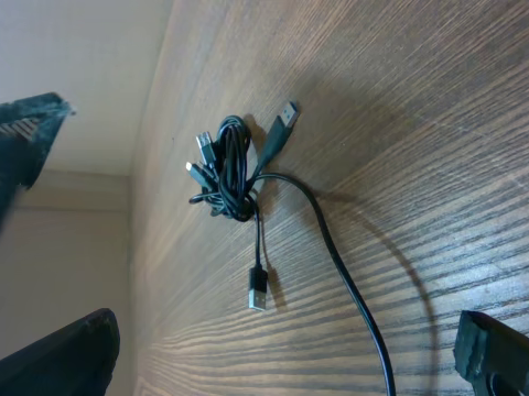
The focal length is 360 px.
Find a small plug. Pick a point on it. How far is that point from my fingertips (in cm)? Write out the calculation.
Where the fingertips would meet: at (292, 328), depth ≈ 9.5 cm
Small plug: at (258, 274), depth ≈ 26.0 cm
Ahead = object depth - fingertip depth = 26.0 - 9.5 = 16.5 cm
Right of the fingertips ≈ -2.5 cm
Down from the fingertips ≈ 2.1 cm
Straight-line distance = sqrt(ahead^2 + right^2 + down^2) = sqrt(16.5^2 + (-2.5)^2 + 2.1^2) = 16.8 cm
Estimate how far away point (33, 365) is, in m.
0.064
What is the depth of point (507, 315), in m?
0.115
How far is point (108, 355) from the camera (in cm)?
8.9
